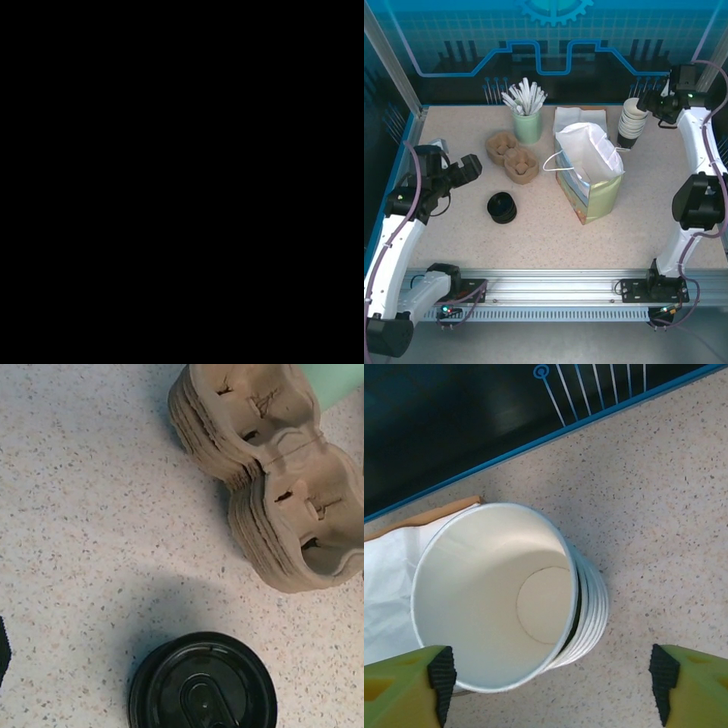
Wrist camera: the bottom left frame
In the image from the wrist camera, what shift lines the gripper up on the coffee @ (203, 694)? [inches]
0.1 inches to the right and 7.0 inches down

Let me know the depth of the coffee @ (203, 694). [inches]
10.8 inches

